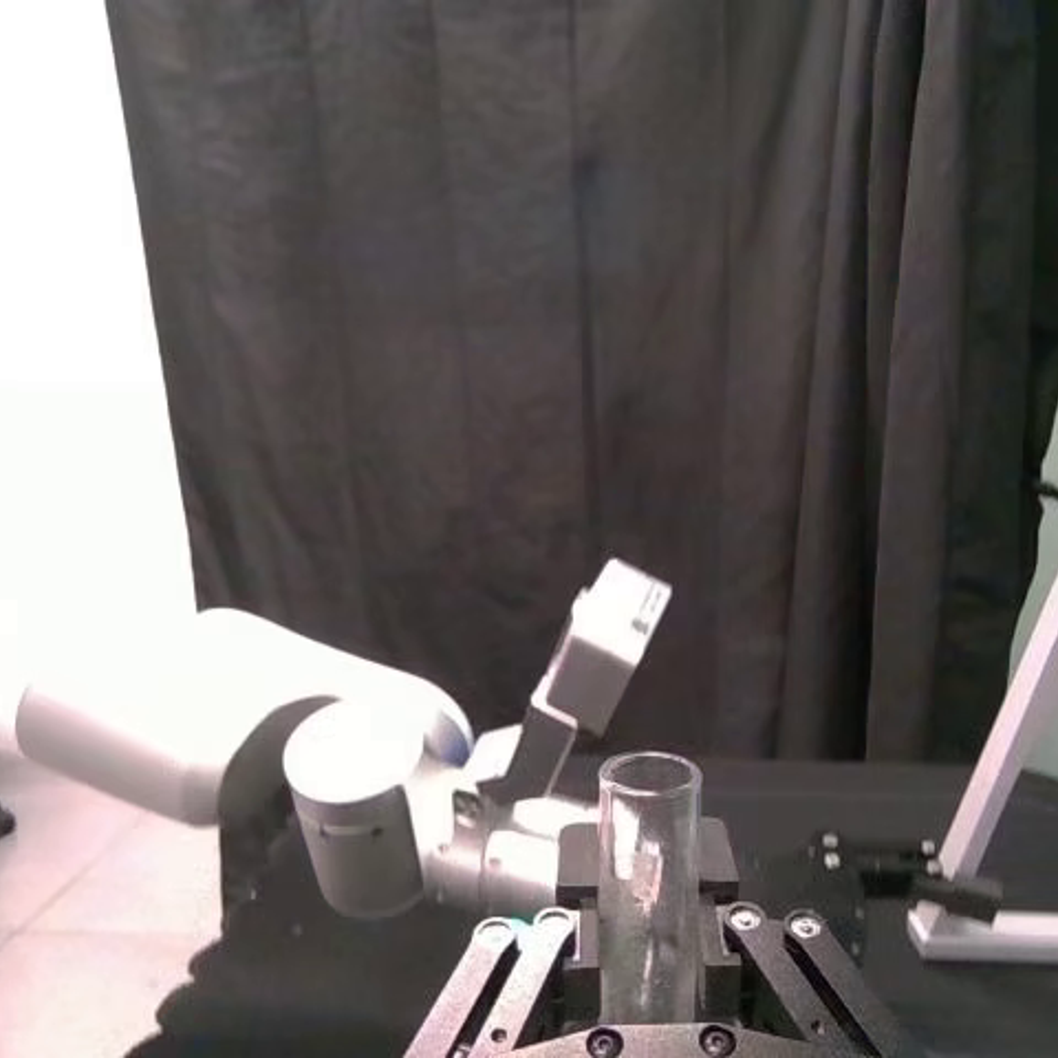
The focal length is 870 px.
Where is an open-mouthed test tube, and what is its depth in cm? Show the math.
Pixel: (649, 869)
Opposite edges: (598, 888), (697, 888)
Size in the image = 697 - 598 = 99 px
True size ≈ 1.7 cm
Distance from the camera = focal length · true size / size in the image = 870 · 1.7 / 99 = 14.9 cm
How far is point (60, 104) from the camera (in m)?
1.810
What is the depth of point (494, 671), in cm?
129.9
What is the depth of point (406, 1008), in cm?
44.8
